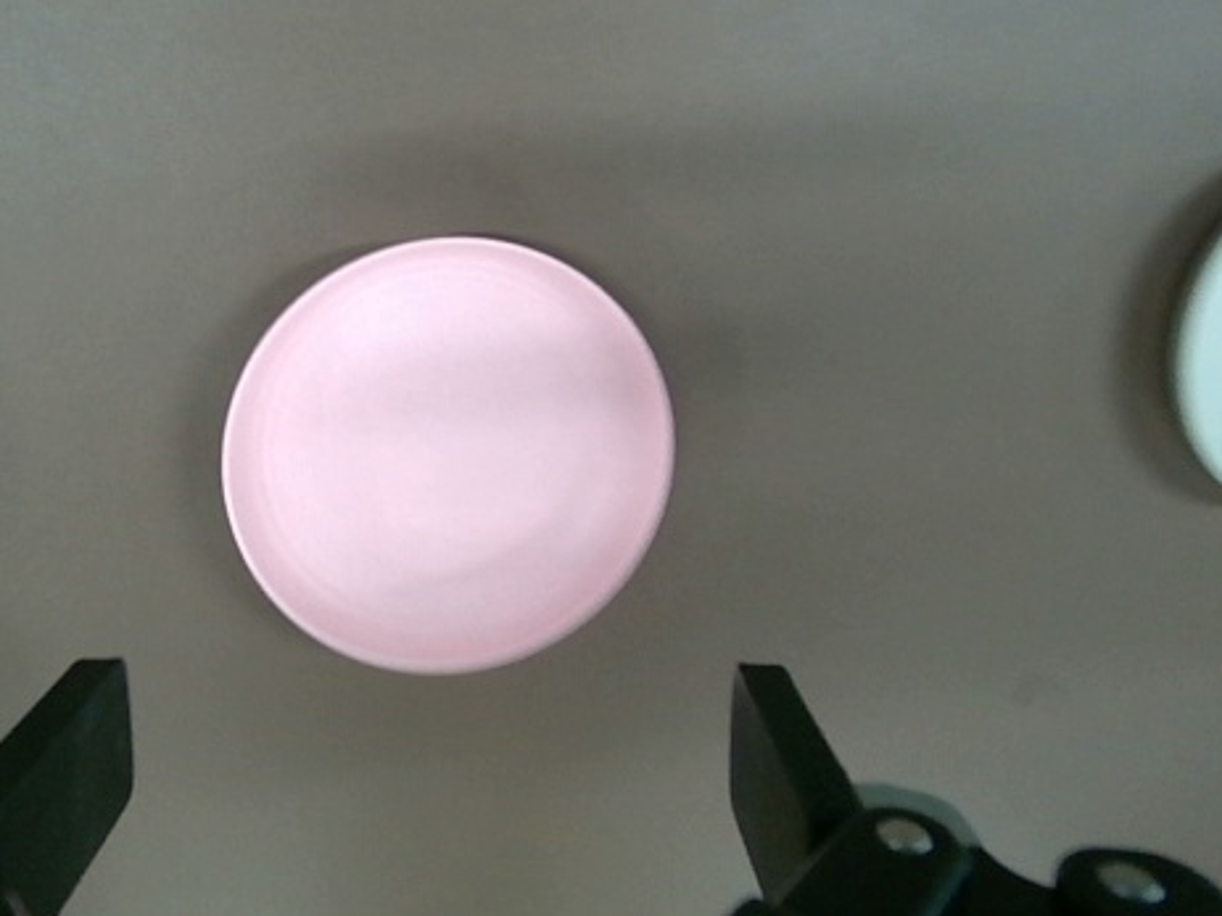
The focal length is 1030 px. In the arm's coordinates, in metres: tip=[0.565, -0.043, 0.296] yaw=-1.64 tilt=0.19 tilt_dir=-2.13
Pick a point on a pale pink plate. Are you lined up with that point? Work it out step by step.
Pale pink plate: at (447, 455)
Where the gripper would land: (355, 363)
Gap right in the image: about 0.040 m
Gap up in the image: about -0.045 m
Image right, in the arm's axes = (cos(yaw), sin(yaw)) = (cos(-1.64), sin(-1.64)) = (-0.069, -0.998)
Image up, in the arm's axes = (-sin(yaw), cos(yaw)) = (0.998, -0.069)
Move = gap right * image right + gap up * image up = 0.040 * (-0.069, -0.998) + (-0.045) * (0.998, -0.069) = (-0.048, -0.037) m
Target = tip + move = (0.565, -0.043) + (-0.048, -0.037) = (0.517, -0.080) m
Length of the move = sqrt((-0.048)^2 + (-0.037)^2) = 0.061 m
Lined up (within 0.02 m)? 0.061 >= 0.02, so no
